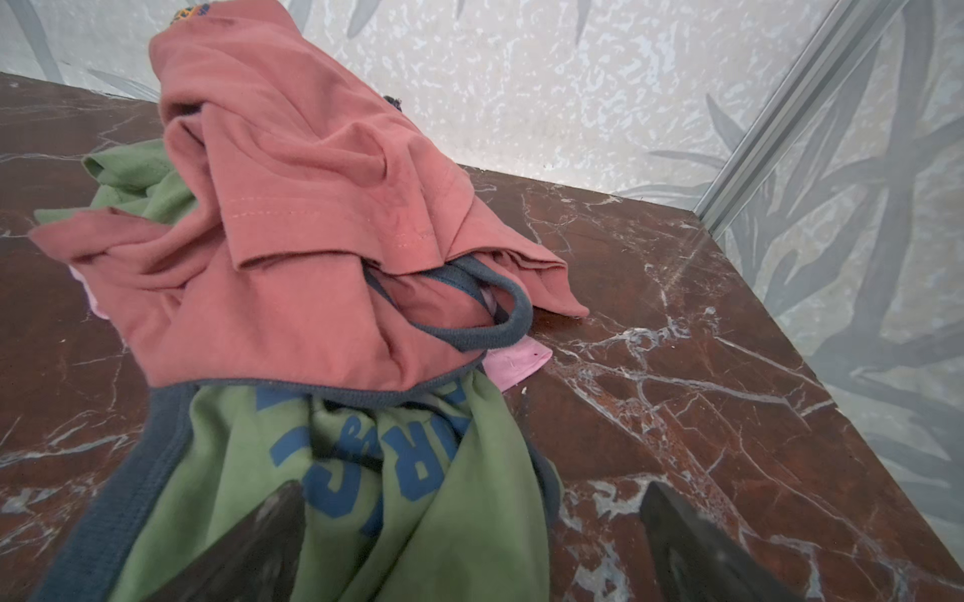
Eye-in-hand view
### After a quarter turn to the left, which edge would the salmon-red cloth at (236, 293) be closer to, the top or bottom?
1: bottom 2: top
1

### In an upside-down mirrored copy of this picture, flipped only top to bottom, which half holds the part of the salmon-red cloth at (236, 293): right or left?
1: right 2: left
2

